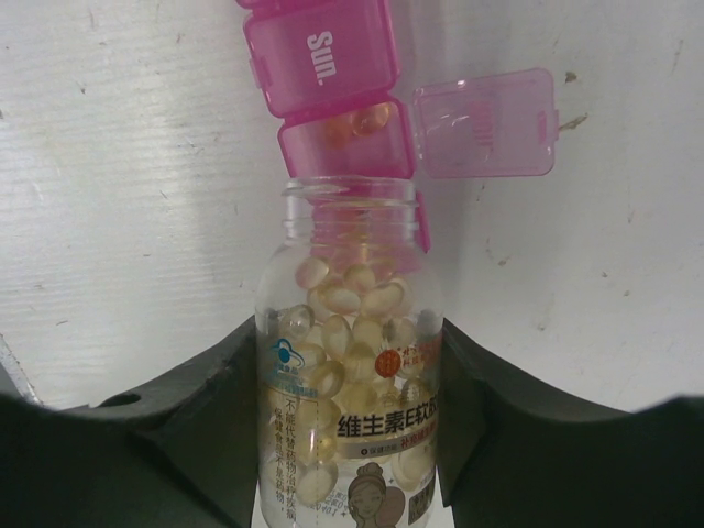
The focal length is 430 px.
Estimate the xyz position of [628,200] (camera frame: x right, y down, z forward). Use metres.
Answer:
(0.109, -0.026, 0.168)

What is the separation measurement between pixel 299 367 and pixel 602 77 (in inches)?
5.52

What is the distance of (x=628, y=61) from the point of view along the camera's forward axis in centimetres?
14.4

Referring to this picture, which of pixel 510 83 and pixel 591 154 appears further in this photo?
pixel 591 154

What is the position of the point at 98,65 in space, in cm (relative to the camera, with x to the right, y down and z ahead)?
(-8.1, -6.4, 13.4)

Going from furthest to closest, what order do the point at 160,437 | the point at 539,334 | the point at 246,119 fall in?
the point at 539,334
the point at 246,119
the point at 160,437

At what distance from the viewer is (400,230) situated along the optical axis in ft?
0.349

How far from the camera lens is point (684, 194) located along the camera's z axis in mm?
168

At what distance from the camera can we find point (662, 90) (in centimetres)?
14.9

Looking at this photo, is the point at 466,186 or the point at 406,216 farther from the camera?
the point at 466,186

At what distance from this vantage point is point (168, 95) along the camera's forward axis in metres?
0.139

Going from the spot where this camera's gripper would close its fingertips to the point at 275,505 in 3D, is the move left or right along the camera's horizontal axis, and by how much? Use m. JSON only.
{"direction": "left", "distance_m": 0.018}

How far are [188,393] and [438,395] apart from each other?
6.3cm

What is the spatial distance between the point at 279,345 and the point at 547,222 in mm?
124

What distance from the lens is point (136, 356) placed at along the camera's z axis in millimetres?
188

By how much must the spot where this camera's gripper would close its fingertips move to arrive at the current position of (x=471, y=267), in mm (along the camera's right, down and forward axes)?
(50, -17, 28)

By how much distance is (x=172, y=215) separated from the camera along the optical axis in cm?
15.9

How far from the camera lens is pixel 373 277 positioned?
0.097 metres

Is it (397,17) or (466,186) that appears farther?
(466,186)

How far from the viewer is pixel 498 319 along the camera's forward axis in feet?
0.628

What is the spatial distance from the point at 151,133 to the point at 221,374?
0.320ft

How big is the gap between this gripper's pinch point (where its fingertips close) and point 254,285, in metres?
0.048

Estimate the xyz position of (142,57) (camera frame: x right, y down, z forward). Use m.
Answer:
(-0.067, -0.066, 0.134)

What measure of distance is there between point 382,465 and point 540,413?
0.161 feet

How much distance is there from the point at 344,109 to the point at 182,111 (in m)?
0.058

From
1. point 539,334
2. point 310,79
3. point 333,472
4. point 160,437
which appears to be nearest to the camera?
point 160,437

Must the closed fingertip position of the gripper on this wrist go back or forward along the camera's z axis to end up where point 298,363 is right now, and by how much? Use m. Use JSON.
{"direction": "back", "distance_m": 0.053}
